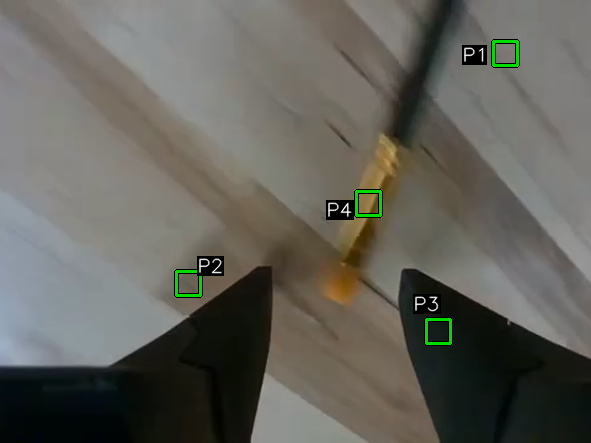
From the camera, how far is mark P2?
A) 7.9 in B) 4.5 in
B)

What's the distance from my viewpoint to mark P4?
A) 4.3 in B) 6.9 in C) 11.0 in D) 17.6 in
A)

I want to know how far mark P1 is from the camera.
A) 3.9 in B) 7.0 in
A)

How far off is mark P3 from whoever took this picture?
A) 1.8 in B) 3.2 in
B)

